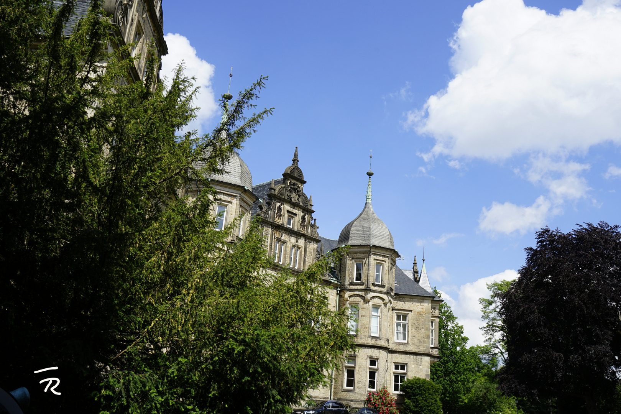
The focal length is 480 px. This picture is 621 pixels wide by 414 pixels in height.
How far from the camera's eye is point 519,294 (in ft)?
94.7

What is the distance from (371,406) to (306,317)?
75.8ft

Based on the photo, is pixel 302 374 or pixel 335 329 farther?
pixel 335 329

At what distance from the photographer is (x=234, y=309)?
7934 mm

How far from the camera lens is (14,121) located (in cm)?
568

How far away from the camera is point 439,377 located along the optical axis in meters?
43.9

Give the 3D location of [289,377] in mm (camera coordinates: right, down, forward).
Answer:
(-374, 3003, 8453)

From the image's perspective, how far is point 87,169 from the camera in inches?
257

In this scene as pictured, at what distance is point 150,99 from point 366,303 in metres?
27.9

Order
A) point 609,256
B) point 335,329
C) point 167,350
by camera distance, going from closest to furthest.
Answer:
point 167,350, point 335,329, point 609,256

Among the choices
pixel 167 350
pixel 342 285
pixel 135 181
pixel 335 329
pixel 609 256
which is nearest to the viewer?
pixel 135 181

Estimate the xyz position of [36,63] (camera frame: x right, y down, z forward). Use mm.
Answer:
(-3987, -2092, 6988)

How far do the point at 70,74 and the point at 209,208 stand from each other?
3.20 metres

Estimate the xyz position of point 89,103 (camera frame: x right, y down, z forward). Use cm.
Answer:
(-313, -146, 681)

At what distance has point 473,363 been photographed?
4838cm

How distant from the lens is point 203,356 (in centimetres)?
776

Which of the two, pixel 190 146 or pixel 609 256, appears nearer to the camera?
pixel 190 146

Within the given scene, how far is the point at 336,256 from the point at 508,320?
2091 cm

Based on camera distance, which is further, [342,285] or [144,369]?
[342,285]

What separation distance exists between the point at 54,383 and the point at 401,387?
31.4 m

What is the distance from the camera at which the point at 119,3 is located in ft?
48.0

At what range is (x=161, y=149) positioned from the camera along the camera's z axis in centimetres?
757

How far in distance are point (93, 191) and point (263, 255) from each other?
4.93m
